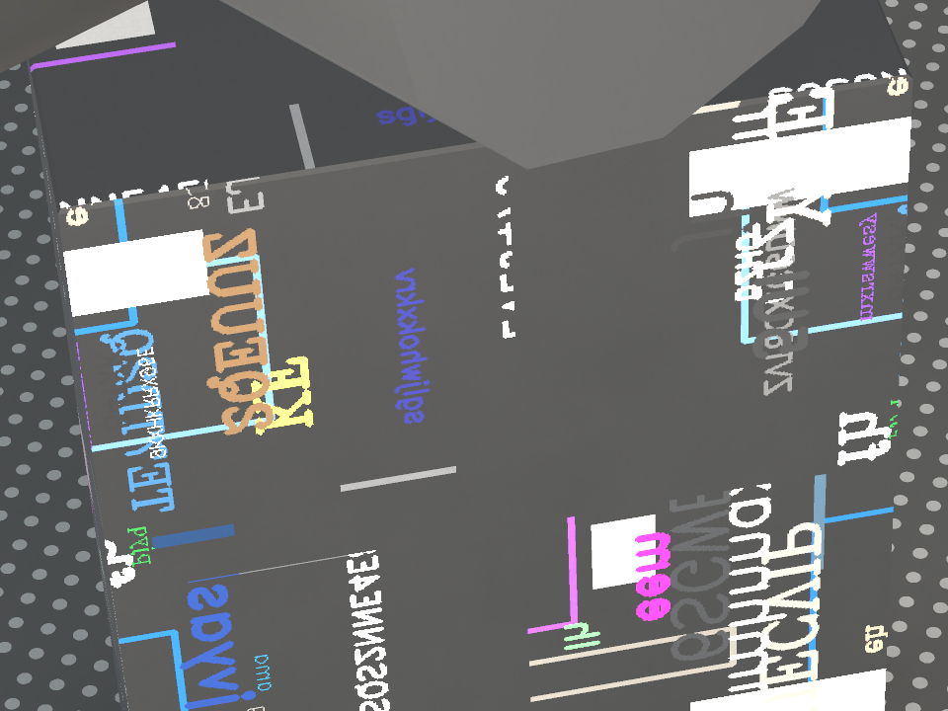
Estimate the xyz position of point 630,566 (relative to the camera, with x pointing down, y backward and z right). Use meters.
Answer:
(0.044, -0.858, 0.032)

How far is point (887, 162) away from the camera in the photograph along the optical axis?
0.795 meters

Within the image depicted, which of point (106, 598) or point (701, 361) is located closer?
point (701, 361)

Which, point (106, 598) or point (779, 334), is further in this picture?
point (106, 598)

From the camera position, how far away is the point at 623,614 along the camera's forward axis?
2.848ft

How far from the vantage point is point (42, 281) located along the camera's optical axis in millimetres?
1056

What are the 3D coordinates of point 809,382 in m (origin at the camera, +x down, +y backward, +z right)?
(0.005, -0.832, 0.067)

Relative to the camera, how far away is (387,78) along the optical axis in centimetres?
41.2

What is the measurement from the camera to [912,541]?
3.211 ft

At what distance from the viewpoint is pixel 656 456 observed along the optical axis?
32.99 inches

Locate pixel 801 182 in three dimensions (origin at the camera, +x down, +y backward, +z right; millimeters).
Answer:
(-33, -795, 63)

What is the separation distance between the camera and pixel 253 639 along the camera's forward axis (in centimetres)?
85.1

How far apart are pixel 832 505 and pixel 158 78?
0.172 m

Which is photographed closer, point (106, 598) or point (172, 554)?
point (172, 554)

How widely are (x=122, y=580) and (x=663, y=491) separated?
111mm

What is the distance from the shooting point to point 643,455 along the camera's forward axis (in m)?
0.837

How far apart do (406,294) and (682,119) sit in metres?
0.344

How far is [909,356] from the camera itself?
102.4cm

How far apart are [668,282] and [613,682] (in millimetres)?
114

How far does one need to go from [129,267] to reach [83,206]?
0.018m

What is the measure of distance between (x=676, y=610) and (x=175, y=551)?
111 millimetres
